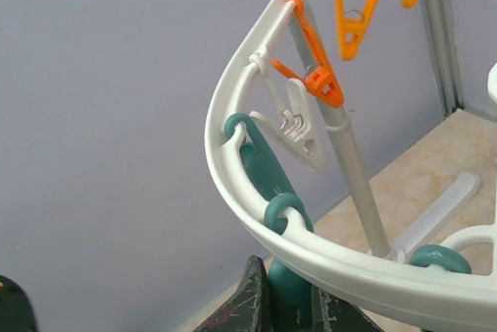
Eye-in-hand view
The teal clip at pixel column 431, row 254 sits 4 inches from the camera.
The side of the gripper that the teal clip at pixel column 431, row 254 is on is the right.
